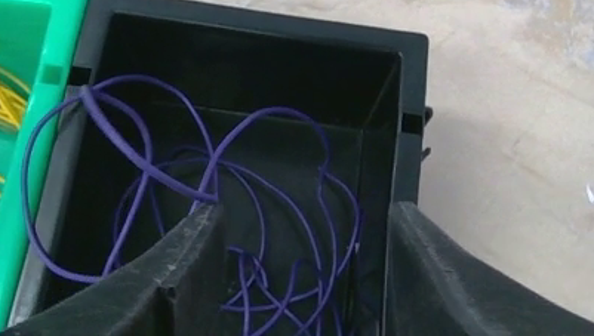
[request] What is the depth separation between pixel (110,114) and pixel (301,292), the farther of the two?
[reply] 4.0 centimetres.
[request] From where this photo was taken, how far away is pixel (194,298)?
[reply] 11.2 centimetres or so.
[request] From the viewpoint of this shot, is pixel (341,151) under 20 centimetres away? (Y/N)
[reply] N
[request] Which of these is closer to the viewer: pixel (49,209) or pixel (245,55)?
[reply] Pixel (49,209) is nearer the lens.
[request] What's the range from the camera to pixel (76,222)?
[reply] Close to 21.0 centimetres.
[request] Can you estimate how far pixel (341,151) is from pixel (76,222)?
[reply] They're about 12.3 centimetres apart.
